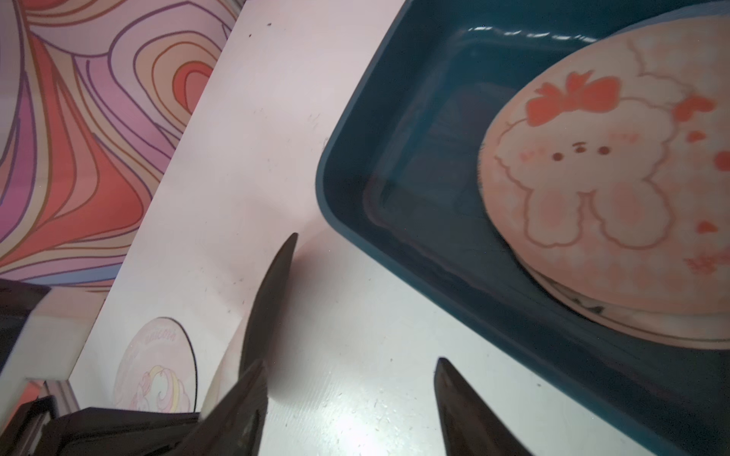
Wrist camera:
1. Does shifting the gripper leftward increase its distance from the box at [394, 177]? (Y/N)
Y
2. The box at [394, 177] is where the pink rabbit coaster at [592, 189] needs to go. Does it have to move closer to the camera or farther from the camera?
farther
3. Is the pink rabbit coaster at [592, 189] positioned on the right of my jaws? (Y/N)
Y
